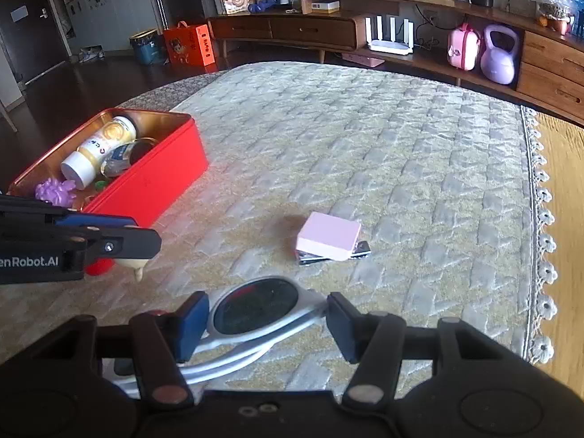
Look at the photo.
1. Which way in the image would the purple round toy near x=54, y=192 need to slide to cover the pink block near x=326, y=236, left or right?
right
2. After swapping the positions of the purple round toy near x=54, y=192 and the pink block near x=326, y=236 in an editor, which side of the pink block near x=326, y=236 is the purple round toy near x=54, y=192 on, right or left?
right
